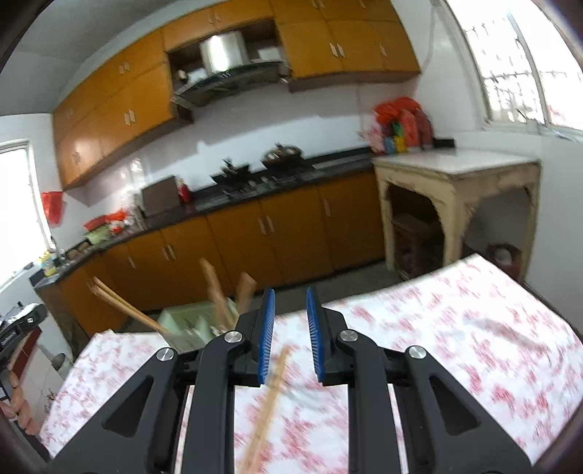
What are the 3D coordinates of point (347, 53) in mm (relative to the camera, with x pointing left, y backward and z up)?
(-428, -1246, 1399)

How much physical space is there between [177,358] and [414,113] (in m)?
2.073

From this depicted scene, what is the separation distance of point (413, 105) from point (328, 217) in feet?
4.321

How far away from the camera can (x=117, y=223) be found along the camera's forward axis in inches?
70.60

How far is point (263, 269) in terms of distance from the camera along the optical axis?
1.607 m

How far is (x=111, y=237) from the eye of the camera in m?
1.619

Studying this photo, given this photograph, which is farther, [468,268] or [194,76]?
[194,76]

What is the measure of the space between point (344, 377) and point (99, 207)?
2.897 meters

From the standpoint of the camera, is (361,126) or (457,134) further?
(361,126)

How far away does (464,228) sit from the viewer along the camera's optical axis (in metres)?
0.686

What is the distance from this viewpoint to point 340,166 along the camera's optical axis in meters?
1.613

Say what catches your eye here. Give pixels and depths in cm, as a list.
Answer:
- worktop (456, 350): 27.2 cm

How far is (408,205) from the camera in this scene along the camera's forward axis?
1440mm

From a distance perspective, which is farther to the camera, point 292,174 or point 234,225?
point 292,174

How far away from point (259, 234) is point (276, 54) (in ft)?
5.328

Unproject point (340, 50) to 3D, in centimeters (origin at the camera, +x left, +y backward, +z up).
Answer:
(-37.0, -123.6, 140.6)

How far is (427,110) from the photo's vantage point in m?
1.479

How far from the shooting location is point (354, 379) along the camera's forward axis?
0.058 meters
